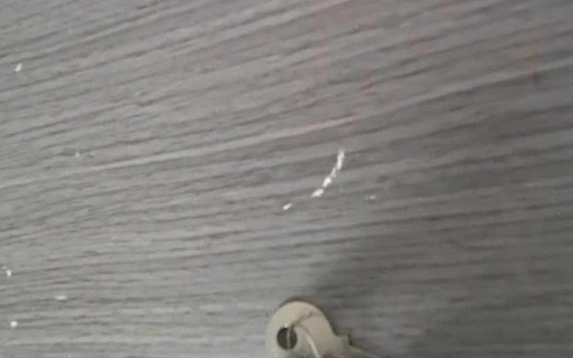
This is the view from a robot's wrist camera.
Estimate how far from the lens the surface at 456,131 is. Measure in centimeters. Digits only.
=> 8.8
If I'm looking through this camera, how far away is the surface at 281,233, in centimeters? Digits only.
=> 10.6
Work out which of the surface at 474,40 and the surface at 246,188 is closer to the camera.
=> surface at 474,40
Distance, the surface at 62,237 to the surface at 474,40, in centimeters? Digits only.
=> 11.7
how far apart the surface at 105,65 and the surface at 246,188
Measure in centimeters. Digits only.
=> 5.2
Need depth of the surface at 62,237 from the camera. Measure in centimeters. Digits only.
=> 13.5
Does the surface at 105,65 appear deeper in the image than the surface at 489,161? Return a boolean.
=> True
